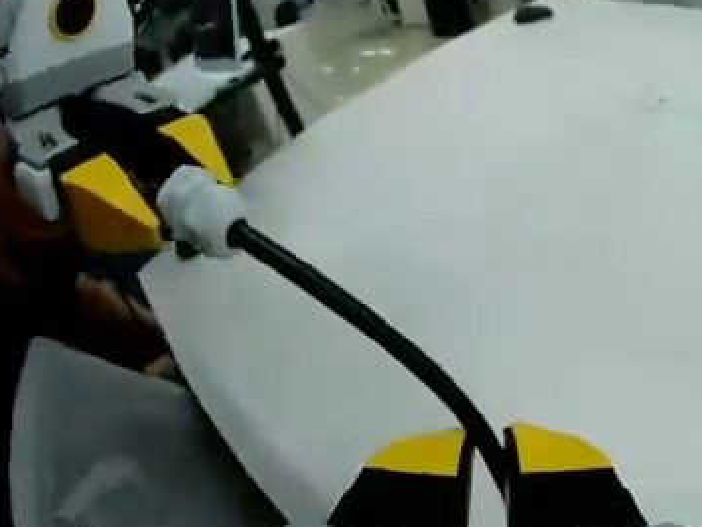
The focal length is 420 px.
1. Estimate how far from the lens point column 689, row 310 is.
approx. 22.1 centimetres
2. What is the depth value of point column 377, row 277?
approx. 38.0 centimetres
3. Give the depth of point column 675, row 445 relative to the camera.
approx. 17.3 centimetres
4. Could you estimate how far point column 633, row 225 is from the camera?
approx. 29.3 centimetres
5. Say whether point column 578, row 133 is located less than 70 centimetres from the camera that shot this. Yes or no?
yes
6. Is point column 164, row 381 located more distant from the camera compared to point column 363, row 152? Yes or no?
no
